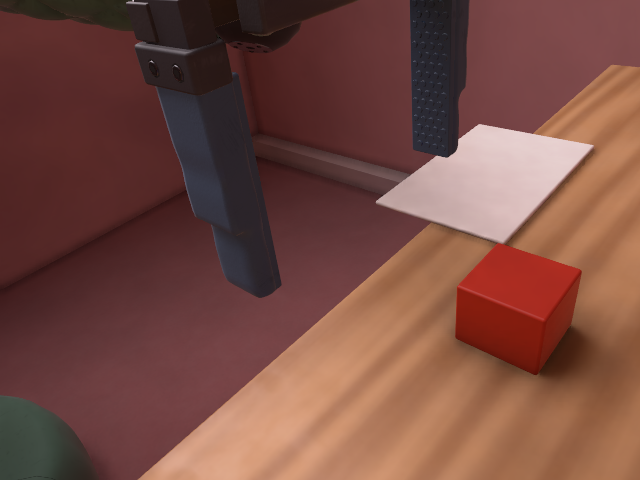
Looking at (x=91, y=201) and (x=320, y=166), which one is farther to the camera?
(x=320, y=166)

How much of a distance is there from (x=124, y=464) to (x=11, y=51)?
128.0cm

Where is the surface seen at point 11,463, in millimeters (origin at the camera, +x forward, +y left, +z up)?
(966, 569, -412)

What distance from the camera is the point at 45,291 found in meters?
1.775

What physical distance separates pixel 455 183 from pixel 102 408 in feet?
3.780

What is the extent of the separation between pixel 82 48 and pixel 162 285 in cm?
84.9

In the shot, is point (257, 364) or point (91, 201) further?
point (91, 201)

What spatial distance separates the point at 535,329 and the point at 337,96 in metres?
1.813

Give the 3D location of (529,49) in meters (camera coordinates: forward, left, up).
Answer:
(1.455, -0.582, 0.529)

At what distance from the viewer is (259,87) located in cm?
231.3

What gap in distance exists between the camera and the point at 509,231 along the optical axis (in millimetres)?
467

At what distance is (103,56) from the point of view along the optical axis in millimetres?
1833

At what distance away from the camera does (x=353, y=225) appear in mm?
1881

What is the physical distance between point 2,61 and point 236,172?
182.1cm

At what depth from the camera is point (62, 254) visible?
6.369 ft

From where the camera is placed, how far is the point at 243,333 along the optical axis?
149.1 centimetres

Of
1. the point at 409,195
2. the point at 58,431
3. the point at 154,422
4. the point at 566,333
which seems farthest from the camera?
the point at 154,422

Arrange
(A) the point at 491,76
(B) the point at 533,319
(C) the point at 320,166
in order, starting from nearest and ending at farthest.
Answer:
(B) the point at 533,319 < (A) the point at 491,76 < (C) the point at 320,166

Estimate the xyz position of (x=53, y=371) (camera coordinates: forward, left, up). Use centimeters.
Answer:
(145.8, 74.2, -36.6)

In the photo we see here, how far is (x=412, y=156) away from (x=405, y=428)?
66.30 inches

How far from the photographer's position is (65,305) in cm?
169.8

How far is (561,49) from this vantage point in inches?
55.11

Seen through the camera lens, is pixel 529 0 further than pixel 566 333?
Yes
